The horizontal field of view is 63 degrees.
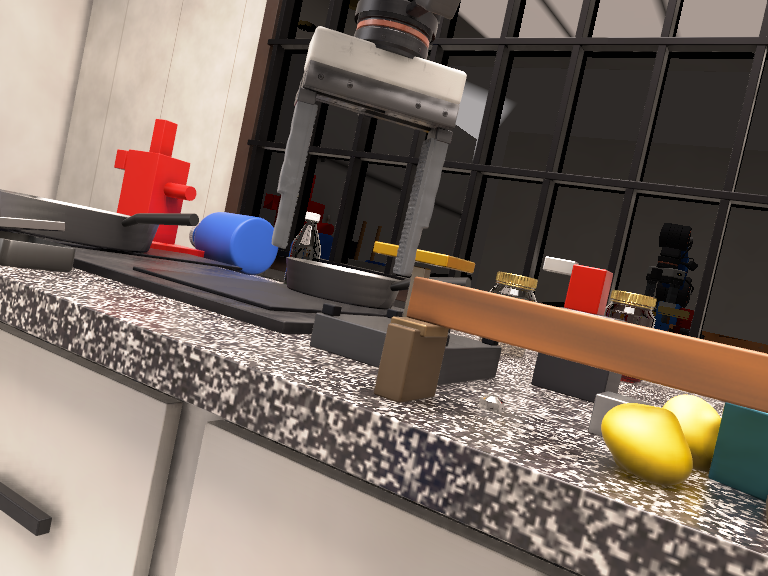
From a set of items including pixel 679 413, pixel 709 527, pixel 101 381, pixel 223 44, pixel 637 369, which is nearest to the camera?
pixel 709 527

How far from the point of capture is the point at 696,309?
46.85 inches

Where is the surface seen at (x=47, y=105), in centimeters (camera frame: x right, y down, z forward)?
(-126.1, -68.4, 236.5)

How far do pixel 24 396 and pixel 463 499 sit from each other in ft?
2.134

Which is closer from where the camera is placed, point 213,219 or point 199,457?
point 199,457

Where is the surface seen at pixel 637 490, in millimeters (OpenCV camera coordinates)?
(160, 128, 399)

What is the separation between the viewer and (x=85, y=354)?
2.078 ft

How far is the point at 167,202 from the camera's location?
159.0cm

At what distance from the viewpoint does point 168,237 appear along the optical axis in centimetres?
161.4

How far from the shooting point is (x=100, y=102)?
2.340 m

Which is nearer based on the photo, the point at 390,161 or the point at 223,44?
the point at 390,161

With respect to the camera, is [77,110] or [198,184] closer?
[198,184]

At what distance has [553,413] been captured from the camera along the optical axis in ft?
1.969

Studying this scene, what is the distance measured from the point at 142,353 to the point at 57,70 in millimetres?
2223

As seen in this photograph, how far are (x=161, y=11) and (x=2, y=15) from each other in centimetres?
54.2

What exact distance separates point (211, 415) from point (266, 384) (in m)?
0.197

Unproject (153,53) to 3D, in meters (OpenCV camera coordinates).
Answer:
(-0.805, -0.819, 2.203)

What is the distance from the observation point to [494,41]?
1.439m

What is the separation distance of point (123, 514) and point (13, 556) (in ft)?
0.741

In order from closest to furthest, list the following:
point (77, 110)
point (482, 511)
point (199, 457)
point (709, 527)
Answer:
1. point (709, 527)
2. point (482, 511)
3. point (199, 457)
4. point (77, 110)

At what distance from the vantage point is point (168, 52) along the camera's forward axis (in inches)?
85.13

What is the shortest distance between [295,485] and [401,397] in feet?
0.511

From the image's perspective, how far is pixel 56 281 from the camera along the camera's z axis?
772mm
